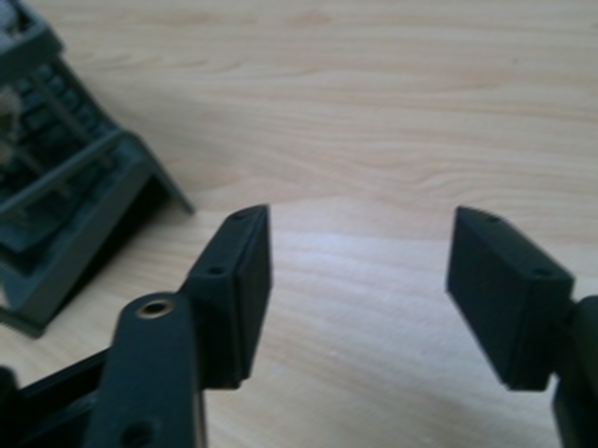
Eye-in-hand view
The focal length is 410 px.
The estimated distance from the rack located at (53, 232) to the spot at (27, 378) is 6.4 centimeters.
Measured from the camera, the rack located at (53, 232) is 19.2 centimeters away.
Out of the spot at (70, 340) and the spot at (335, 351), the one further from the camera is the spot at (70, 340).
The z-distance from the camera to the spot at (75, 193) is 19.2 centimeters.
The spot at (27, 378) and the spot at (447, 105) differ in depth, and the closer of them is the spot at (27, 378).
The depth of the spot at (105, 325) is 19.1 centimeters.
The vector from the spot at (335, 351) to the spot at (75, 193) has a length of 13.6 centimeters.
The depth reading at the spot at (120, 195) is 18.8 centimeters.
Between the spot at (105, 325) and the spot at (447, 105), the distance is 20.3 centimeters.
